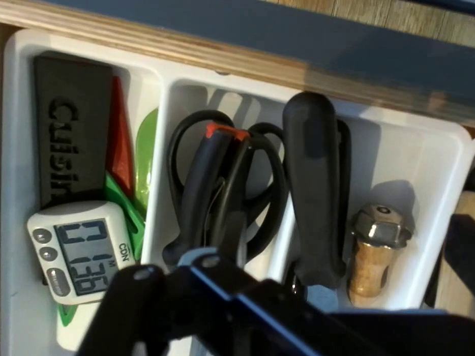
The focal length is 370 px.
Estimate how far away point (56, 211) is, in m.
0.257
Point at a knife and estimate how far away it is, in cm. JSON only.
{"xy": [310, 187], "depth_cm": 21.4}
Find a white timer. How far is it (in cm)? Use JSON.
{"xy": [81, 252], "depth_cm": 27.1}
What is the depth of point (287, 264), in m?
0.260
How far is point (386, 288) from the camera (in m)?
0.274
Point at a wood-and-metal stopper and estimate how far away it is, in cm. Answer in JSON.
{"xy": [376, 249], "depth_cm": 25.3}
